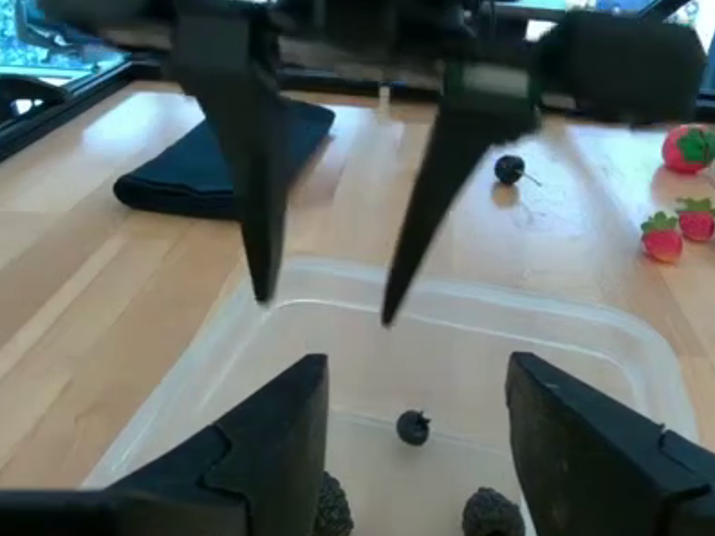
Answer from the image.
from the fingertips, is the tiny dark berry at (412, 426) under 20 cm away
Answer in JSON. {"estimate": true}
